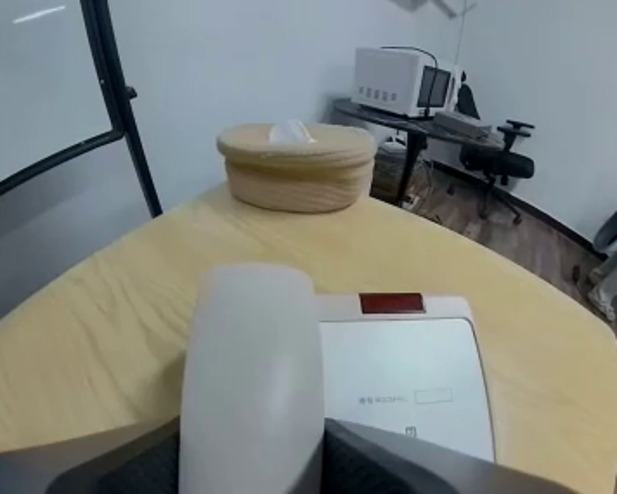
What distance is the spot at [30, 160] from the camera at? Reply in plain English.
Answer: It's about 10.5 in away.
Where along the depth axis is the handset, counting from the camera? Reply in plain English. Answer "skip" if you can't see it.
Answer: I'd say 2.5 in.
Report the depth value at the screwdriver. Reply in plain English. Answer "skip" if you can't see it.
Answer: skip
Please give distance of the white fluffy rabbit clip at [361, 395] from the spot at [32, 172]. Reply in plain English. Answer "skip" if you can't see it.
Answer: skip
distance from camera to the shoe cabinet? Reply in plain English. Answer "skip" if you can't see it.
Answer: skip
